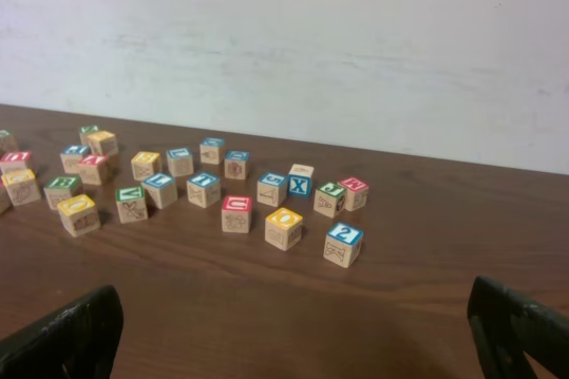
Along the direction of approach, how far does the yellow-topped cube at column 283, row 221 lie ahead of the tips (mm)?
244 millimeters.
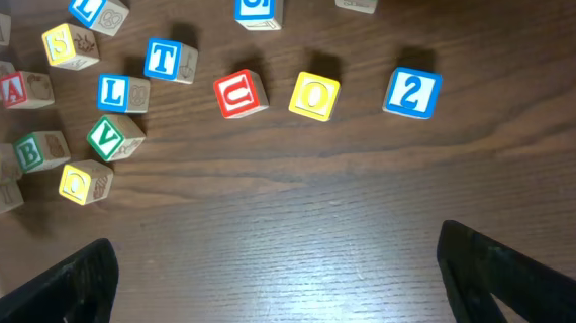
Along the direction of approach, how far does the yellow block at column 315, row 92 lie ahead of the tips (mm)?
154 millimeters.
